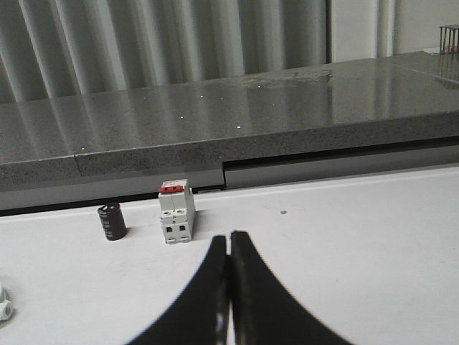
[request] What is the longest measurement of the black cylinder? In cm, please.
[reply] ~5.3 centimeters
[request] If you measured the breaker at (176, 194) with a tape, what would you get along its longest side? In cm, please.
[reply] ~8.3 centimeters
[request] Tell me how far into the scene the black cylinder sits, measured from the camera. In cm, please.
[reply] ~48.8 centimeters
